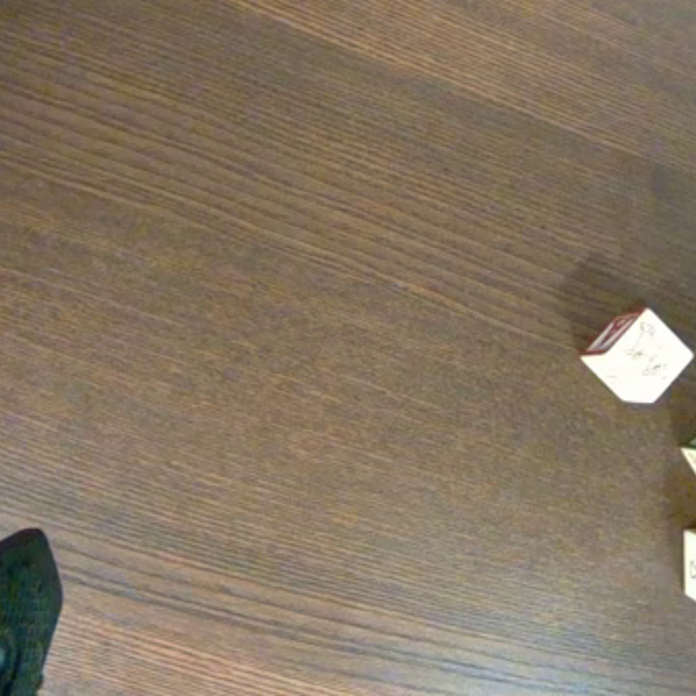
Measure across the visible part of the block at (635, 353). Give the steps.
True size ≈ 3.8 cm
Endpoints: (607, 325), (669, 387)
Apparent size = √((669 - 607)² + (387 - 325)²) = 88 px
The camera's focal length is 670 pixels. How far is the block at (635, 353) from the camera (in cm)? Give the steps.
Distance = focal length × true size / apparent size = 670 × 3.8 / 88 = 28.9 cm
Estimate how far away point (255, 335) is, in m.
0.304
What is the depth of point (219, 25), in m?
0.315
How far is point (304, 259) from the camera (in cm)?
31.0
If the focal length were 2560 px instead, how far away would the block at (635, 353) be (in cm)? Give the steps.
Distance = focal length × true size / apparent size = 2560 × 3.8 / 88 = 110.5 cm
